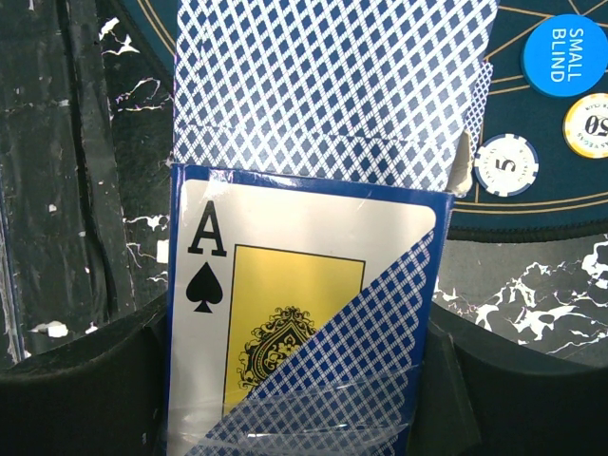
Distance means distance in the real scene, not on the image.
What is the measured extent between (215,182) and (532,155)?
0.785ft

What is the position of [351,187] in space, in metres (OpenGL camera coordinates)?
(0.010, 0.009, -0.092)

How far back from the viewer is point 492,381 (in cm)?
6.3

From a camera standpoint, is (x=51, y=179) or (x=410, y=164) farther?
(x=51, y=179)

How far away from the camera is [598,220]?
0.265 meters

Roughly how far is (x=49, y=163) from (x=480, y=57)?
0.309 m

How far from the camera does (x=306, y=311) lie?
9.6 cm

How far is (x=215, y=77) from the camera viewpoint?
0.302ft

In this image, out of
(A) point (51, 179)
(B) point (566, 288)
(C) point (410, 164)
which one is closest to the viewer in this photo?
(C) point (410, 164)

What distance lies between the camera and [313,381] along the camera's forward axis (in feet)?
0.321

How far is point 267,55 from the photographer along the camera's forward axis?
91 mm

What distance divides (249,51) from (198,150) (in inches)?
0.97

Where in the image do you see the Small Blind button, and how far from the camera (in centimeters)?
(578, 52), 25.5 centimeters

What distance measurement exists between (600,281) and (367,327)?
24.9 centimetres

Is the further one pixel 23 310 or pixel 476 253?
pixel 23 310

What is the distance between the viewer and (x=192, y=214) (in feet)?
0.314

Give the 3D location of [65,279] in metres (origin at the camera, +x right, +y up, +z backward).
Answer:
(-0.178, -0.039, -0.302)

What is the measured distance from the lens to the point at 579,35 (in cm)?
25.6

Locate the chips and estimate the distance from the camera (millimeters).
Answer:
[598, 124], 259 millimeters

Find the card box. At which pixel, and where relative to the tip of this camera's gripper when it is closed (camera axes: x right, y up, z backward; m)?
[302, 286], offset (0.004, 0.007, 0.053)
